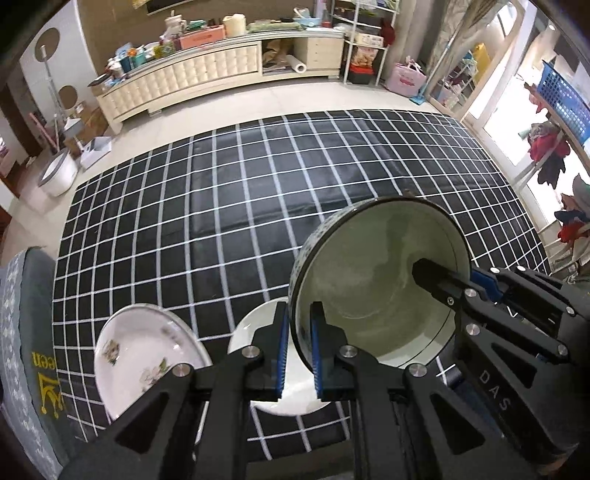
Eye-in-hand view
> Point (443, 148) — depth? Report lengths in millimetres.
407 millimetres
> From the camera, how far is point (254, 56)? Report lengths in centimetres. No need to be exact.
101 centimetres
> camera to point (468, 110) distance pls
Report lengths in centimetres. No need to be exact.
112 centimetres
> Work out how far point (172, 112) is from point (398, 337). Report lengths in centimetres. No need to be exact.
163 centimetres
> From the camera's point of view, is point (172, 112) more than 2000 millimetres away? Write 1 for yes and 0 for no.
0
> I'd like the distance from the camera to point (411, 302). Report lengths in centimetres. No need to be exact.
13 centimetres
